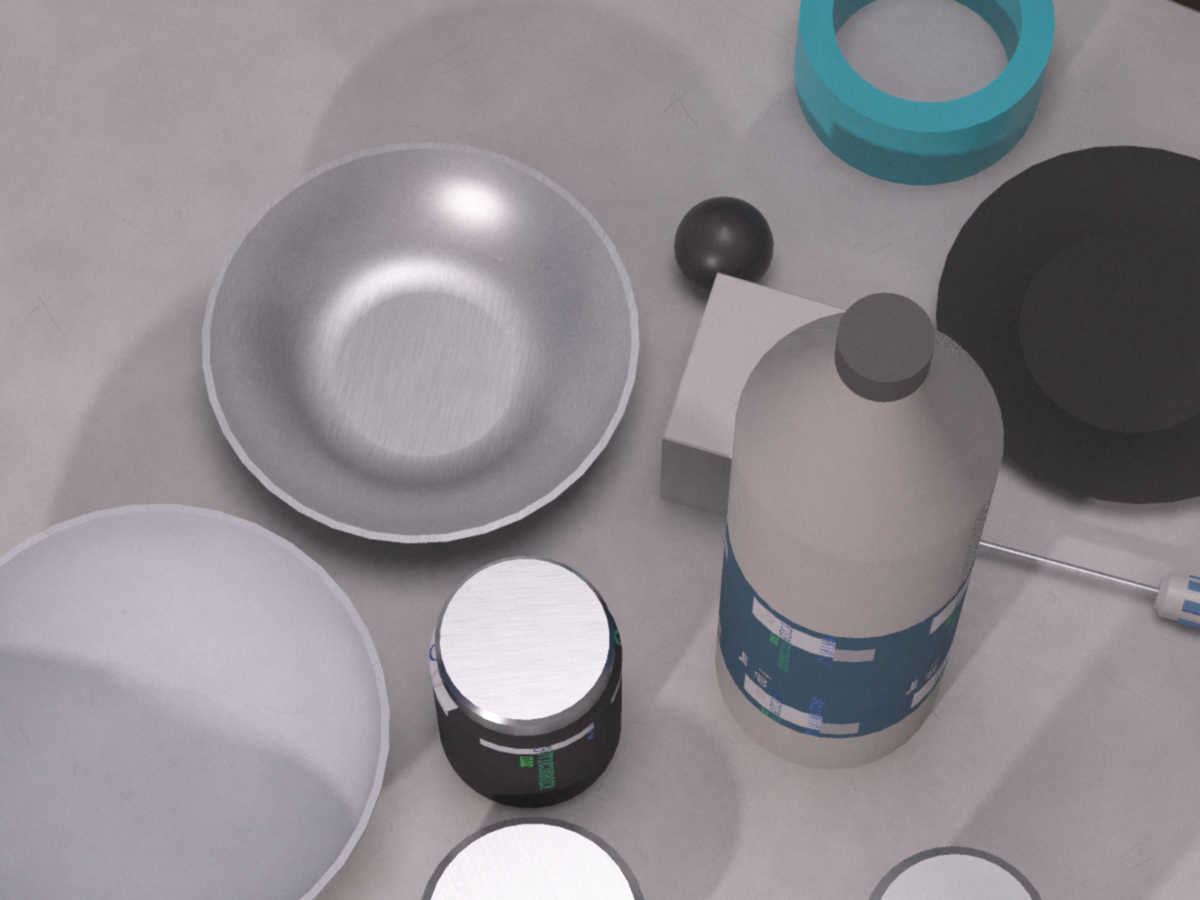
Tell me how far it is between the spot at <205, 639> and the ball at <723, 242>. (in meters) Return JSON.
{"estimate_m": 0.25}
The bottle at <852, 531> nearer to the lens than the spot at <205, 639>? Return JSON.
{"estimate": true}
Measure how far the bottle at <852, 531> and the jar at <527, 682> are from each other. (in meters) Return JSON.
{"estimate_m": 0.18}
